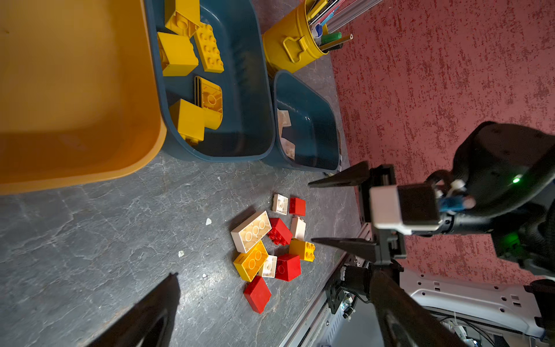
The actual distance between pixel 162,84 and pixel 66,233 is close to 5.8 in.
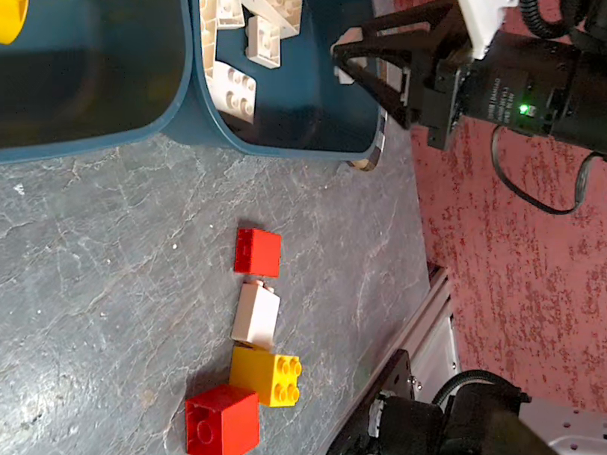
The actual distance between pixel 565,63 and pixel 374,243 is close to 12.7 in.
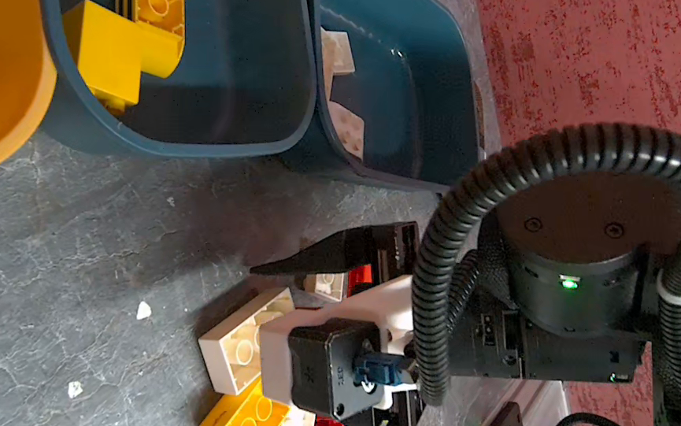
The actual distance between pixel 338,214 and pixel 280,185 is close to 2.8 in.
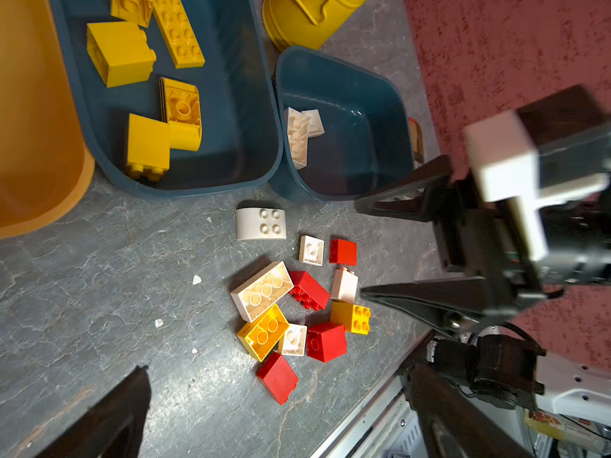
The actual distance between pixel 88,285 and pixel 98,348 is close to 1.9 in.
